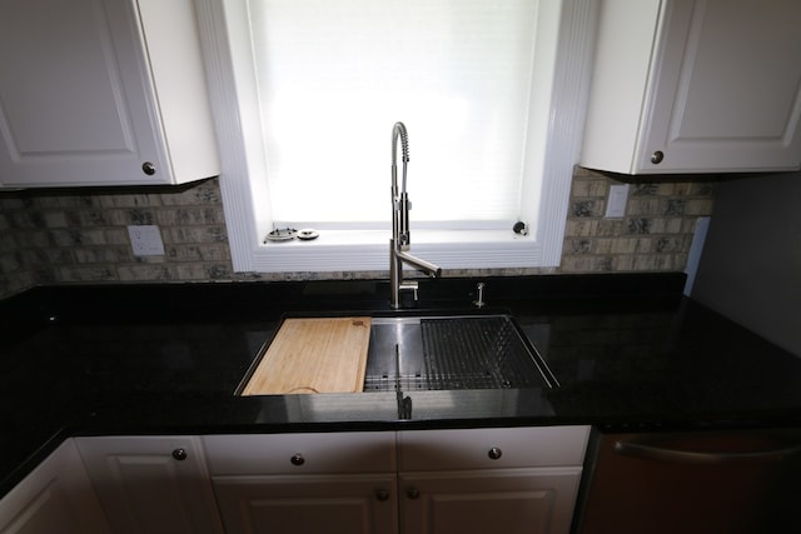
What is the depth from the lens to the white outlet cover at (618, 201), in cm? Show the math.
Edges: (619, 184), (614, 218)
Actual span parallel to the image plane ≈ 13.0 cm
Apparent span = √((619 − 614)² + (218 − 184)²) = 34 px
Focal length ≈ 360 px
Distance = focal length × actual span ÷ apparent span = 360 × 13.0 ÷ 34 = 137.6 cm
